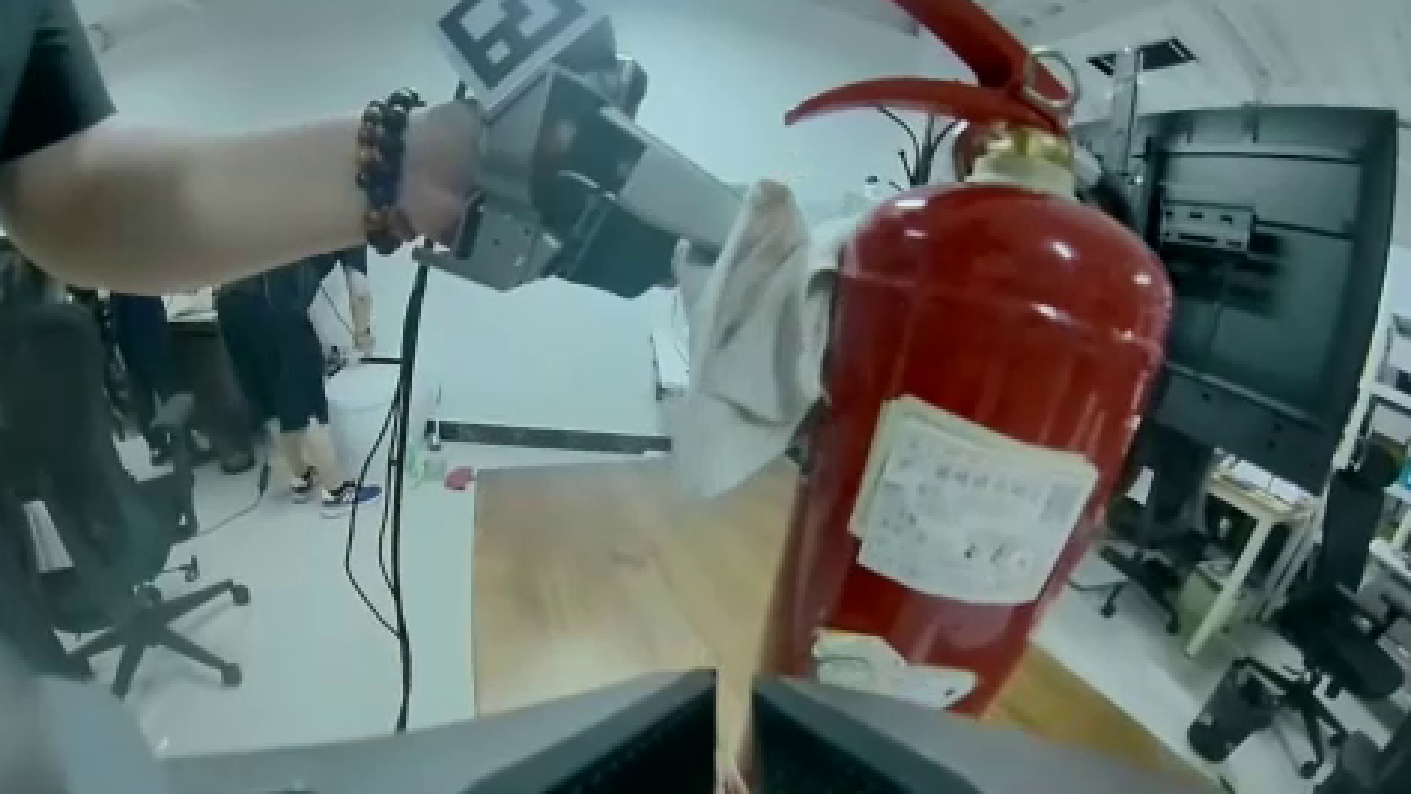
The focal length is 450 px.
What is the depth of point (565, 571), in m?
0.503
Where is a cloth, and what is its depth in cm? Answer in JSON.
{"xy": [759, 308], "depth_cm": 18.6}
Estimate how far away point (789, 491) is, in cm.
79.6
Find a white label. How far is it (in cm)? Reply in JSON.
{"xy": [965, 511], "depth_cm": 12.7}
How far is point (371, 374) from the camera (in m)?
1.875
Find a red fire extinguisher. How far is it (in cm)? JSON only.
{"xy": [997, 320], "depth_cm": 11.3}
